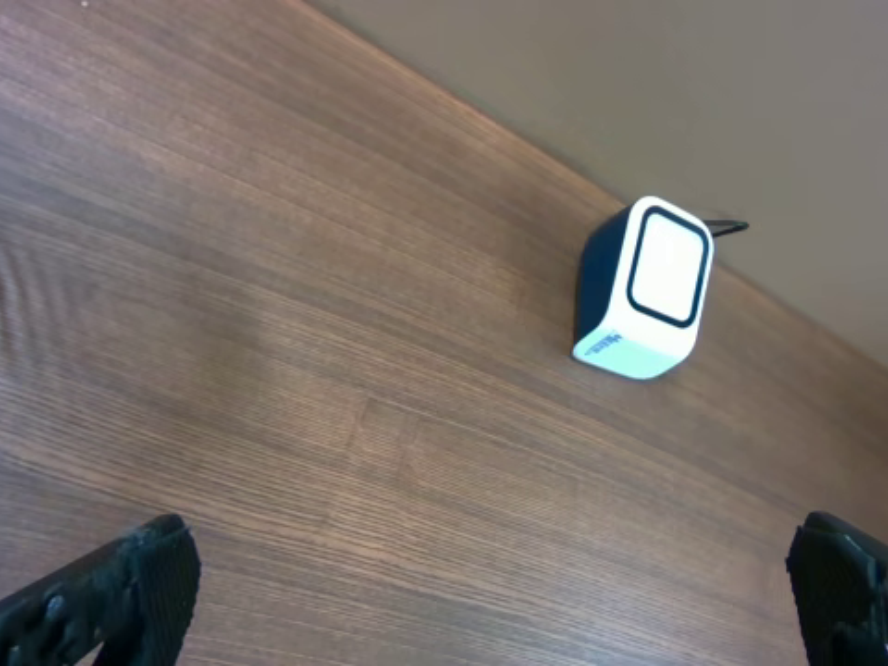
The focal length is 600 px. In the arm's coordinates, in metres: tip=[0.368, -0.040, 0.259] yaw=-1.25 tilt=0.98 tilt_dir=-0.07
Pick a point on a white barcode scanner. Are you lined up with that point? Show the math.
White barcode scanner: at (650, 250)
Where the gripper would land if it went straight down: (231, 582)
Error right in the image ≈ 0.245 m
Error up in the image ≈ 0.238 m
Image right, in the arm's axes = (cos(yaw), sin(yaw)) = (cos(-1.25), sin(-1.25)) = (0.315, -0.949)
Image up, in the arm's axes = (-sin(yaw), cos(yaw)) = (0.949, 0.315)
Move = error right · image right + error up · image up = 0.245 · (0.315, -0.949) + 0.238 · (0.949, 0.315) = (0.303, -0.158) m
Goal = tip + move = (0.368, -0.040) + (0.303, -0.158) = (0.671, -0.198) m
Distance to move = √(0.303² + (-0.158)²) = 0.342 m
Lined up (within 0.02 m)? 0.342 ≥ 0.02, so no
